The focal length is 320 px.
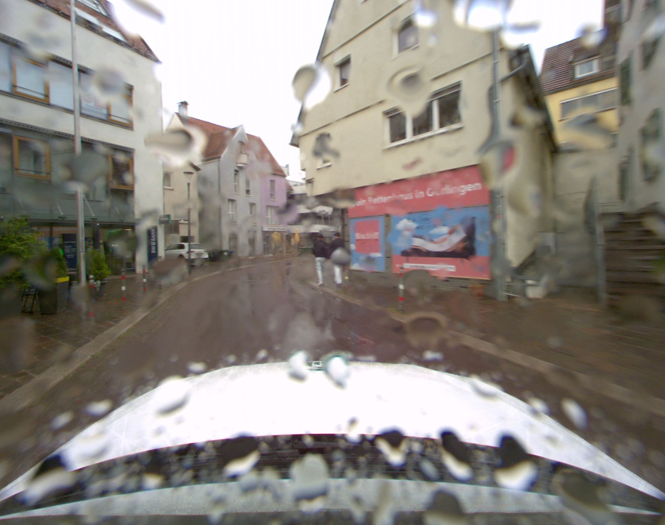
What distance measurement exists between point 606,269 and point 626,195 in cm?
686

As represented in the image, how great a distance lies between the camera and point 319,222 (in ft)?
203

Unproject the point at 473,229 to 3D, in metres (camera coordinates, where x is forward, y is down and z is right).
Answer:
(8.24, -0.87, 3.57)

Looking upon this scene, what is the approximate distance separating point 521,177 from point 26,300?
1147 cm

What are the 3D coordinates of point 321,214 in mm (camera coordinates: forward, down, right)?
(59847, -9120, -2270)

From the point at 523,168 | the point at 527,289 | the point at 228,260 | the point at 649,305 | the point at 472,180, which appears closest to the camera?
the point at 649,305

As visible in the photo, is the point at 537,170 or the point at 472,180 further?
the point at 537,170

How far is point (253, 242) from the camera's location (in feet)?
106

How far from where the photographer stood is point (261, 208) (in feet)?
110

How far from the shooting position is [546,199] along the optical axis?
13.6 m

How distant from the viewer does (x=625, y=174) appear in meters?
11.2

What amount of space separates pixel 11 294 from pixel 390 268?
896 centimetres

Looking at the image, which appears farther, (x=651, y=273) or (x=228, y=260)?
(x=228, y=260)

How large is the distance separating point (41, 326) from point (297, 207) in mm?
51988

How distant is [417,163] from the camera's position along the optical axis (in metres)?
9.04

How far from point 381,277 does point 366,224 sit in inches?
71.7

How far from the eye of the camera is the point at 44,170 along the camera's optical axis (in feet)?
39.1

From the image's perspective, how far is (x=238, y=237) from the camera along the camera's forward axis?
1175 inches

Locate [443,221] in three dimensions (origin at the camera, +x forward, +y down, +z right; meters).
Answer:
(8.78, -1.12, 3.02)

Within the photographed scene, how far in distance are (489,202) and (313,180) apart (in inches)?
262

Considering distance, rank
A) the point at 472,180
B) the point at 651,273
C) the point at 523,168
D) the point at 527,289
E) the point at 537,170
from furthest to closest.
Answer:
the point at 537,170 → the point at 523,168 → the point at 472,180 → the point at 527,289 → the point at 651,273

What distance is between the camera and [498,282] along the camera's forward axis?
7.30m

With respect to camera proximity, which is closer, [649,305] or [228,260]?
[649,305]
